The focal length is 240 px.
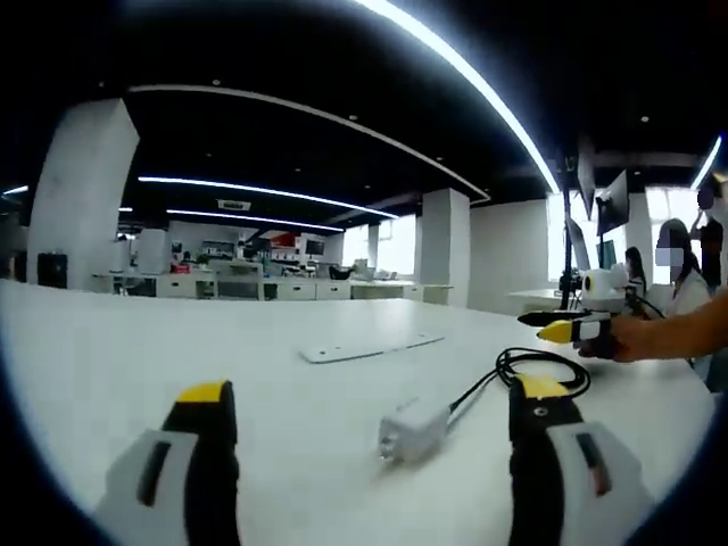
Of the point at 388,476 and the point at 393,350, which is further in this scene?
the point at 393,350

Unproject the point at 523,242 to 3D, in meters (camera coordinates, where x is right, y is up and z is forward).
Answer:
(3.138, 0.594, 4.103)

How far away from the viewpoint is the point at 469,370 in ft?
0.97

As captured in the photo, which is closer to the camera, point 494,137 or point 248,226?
point 494,137

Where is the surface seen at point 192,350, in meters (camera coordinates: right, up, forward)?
(-0.262, -0.117, 0.272)

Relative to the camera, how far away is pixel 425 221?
4749 millimetres

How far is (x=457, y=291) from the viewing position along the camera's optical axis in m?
4.33

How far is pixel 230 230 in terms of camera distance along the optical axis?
6.19 m

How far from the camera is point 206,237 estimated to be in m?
5.89

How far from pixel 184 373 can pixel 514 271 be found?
5.13 metres

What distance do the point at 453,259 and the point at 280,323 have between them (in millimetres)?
4154

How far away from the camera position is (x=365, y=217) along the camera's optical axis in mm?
6099

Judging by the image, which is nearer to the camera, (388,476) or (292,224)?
(388,476)

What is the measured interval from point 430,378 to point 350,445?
0.16 m

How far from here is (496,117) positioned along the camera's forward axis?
7.067 feet

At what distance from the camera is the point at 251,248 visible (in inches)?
221.34

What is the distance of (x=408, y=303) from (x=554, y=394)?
97.9 centimetres
